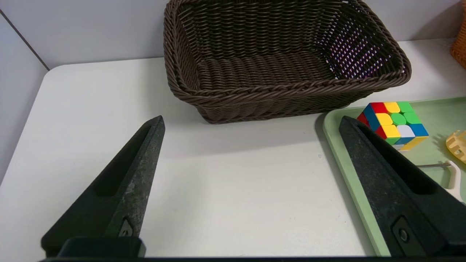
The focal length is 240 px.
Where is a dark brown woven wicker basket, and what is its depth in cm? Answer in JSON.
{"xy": [283, 91], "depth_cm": 25.6}
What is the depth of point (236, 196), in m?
0.291
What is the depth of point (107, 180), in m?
0.078
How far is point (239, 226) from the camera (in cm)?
27.2
